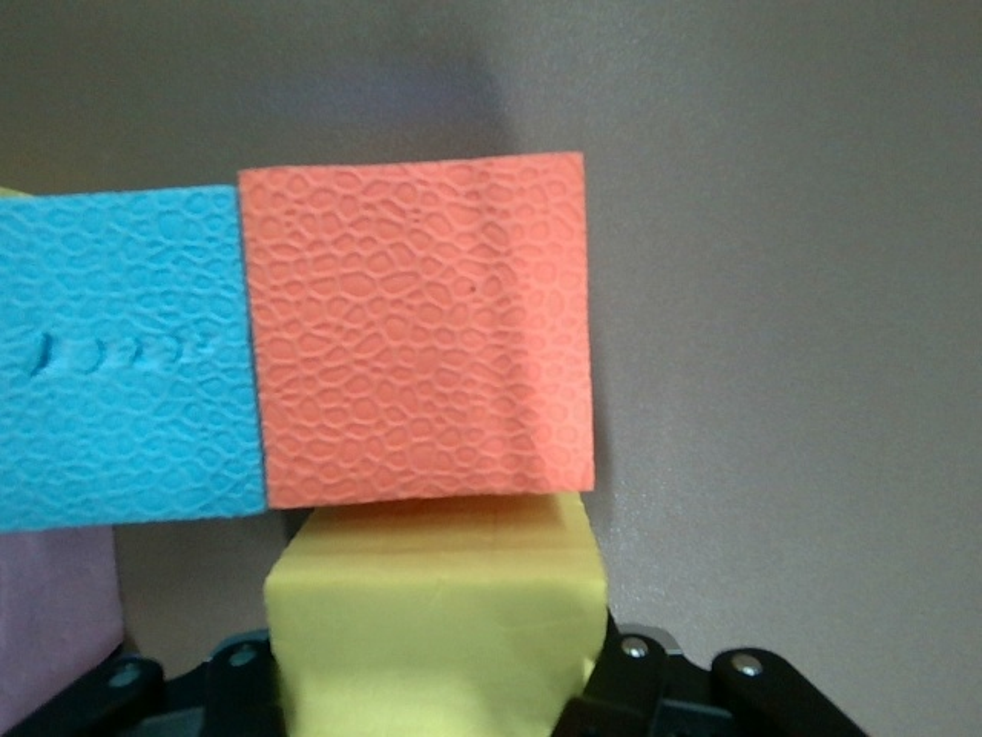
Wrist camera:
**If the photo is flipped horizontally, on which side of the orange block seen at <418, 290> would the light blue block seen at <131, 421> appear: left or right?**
Right.

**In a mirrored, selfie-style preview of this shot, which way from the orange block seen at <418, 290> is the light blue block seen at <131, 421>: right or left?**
Right.

